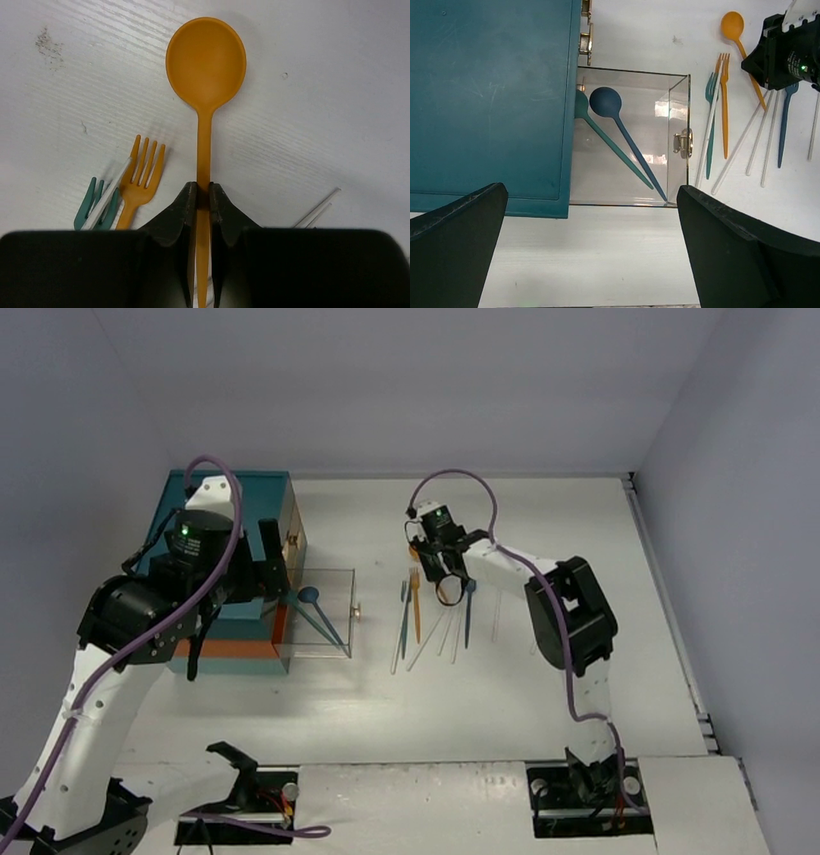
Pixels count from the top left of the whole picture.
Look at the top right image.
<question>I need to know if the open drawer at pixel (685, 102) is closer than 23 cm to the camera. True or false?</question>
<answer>false</answer>
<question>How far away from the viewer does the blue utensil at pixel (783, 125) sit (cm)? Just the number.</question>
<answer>52.3</answer>
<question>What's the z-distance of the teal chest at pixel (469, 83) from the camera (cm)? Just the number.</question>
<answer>23.8</answer>
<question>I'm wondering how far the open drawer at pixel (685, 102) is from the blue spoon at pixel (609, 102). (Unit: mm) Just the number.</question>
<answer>174</answer>
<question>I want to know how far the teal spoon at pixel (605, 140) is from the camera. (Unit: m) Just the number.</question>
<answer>0.397</answer>
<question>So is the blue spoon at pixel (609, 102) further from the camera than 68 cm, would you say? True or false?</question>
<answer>false</answer>
